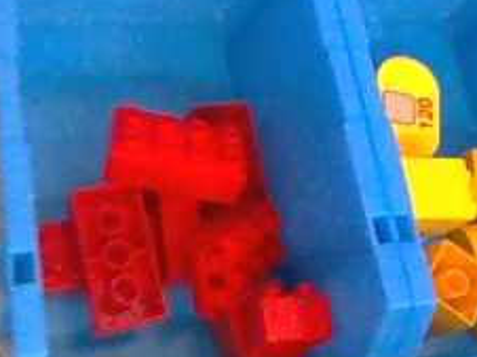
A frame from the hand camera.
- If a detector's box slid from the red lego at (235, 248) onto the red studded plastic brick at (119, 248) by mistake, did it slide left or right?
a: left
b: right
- a
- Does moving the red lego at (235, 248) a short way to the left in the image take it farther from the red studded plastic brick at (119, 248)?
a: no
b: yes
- a
